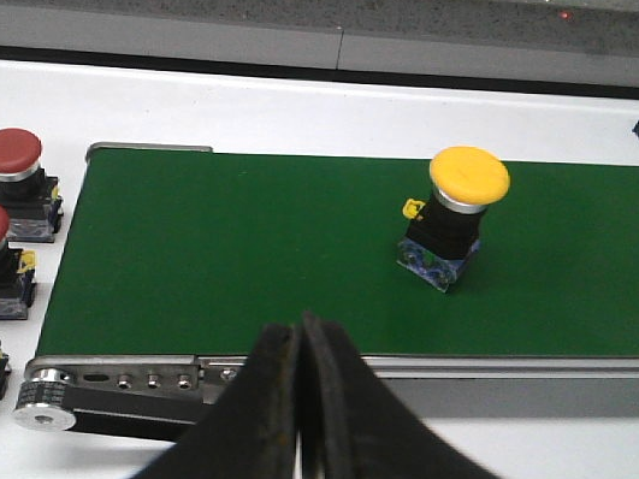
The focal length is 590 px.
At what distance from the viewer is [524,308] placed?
330 millimetres

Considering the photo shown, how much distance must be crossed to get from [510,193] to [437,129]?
16.3 cm

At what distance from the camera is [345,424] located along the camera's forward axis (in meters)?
0.078

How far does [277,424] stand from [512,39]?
1.748 ft

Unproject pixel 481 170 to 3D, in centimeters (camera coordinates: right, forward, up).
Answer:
(7.8, 28.6, 3.3)

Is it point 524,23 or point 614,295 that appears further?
point 524,23

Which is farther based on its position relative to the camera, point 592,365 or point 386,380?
point 386,380

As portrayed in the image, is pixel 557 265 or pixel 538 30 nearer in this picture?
pixel 557 265

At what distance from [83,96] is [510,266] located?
38.2 centimetres

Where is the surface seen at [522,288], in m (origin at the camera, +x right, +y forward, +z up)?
(0.114, 0.339, -0.027)

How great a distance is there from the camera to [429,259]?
12.69 inches

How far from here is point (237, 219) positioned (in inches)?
13.71

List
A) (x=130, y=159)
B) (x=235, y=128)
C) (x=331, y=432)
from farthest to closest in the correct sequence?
(x=235, y=128) → (x=130, y=159) → (x=331, y=432)

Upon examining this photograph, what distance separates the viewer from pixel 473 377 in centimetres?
31.8

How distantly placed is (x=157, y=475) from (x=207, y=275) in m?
0.259

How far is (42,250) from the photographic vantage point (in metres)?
0.400

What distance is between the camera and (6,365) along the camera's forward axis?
13.06 inches

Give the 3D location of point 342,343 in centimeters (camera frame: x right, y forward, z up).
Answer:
(0.4, 10.5, -1.8)

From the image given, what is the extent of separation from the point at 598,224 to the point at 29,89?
462mm

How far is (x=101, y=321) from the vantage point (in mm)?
294

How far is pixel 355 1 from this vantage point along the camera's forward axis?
50.2 centimetres

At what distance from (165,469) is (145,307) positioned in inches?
9.72

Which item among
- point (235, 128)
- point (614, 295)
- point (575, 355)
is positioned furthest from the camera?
point (235, 128)
